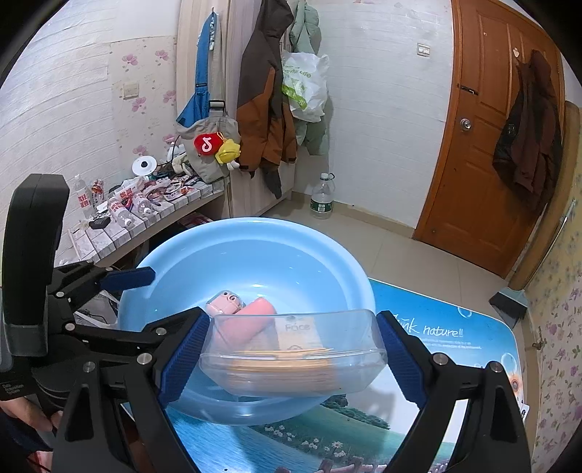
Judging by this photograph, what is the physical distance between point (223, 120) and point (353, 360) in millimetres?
1016

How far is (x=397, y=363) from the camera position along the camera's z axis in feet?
0.262

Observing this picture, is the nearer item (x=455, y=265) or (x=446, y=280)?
(x=446, y=280)

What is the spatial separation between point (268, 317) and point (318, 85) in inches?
44.19

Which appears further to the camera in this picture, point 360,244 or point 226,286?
point 360,244

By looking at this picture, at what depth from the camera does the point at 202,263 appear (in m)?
0.288

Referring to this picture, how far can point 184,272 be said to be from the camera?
0.884 feet

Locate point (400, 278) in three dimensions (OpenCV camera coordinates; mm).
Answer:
(619, 162, 1156)

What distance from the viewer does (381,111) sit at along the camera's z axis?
1.120 m

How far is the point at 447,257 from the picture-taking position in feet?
4.335

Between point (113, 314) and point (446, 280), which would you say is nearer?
point (113, 314)

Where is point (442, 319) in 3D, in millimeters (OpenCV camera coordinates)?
(246, 113, 289)

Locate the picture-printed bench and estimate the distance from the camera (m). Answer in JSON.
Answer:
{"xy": [455, 349], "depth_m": 0.241}

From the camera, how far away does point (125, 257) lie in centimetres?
84.7

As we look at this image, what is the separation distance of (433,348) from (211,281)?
33.4 centimetres

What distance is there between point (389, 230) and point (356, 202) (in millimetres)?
320

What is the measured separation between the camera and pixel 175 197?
85.3 centimetres

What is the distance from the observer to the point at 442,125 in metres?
0.962
